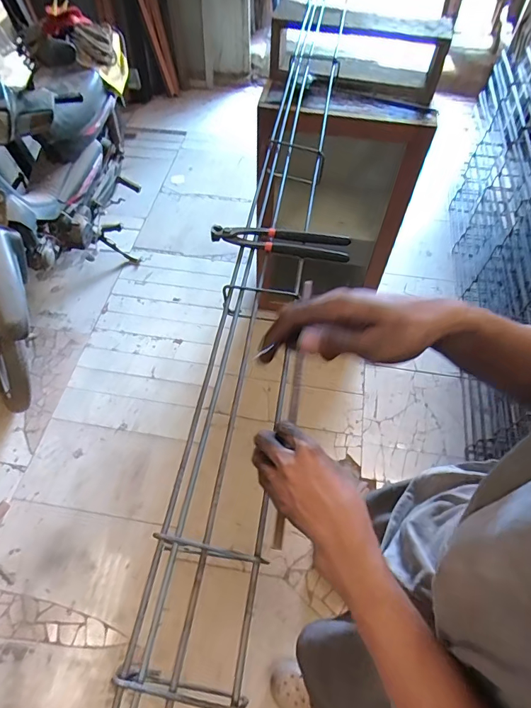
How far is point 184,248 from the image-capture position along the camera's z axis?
7.148ft

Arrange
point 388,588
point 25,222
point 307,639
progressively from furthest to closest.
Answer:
point 25,222, point 307,639, point 388,588

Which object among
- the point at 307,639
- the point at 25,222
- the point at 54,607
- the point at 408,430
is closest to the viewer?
the point at 307,639

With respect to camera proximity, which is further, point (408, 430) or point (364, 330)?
point (408, 430)

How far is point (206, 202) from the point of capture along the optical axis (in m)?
2.373

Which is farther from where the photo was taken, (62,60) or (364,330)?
(62,60)

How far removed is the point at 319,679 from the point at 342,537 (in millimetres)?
484

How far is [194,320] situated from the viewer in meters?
1.916

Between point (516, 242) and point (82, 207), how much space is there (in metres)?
1.859

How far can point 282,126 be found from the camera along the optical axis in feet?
3.660

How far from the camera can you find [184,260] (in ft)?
6.985

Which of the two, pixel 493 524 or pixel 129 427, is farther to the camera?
pixel 129 427

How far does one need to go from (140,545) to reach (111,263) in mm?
1331

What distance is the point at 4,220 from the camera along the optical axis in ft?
4.177

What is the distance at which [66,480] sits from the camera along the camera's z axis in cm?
148.6

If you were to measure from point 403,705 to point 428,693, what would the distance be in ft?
0.066

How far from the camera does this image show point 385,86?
131.8 cm

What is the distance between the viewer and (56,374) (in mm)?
1747

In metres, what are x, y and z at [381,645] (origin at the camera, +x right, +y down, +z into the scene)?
(0.090, 0.225, 0.317)

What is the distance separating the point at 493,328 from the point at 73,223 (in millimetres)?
1878

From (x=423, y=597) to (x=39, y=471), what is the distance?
1.493 m

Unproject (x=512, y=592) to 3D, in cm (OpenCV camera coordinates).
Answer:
(17.0, 16.4, 28.2)

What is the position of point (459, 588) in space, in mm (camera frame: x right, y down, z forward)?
(155, 187, 326)
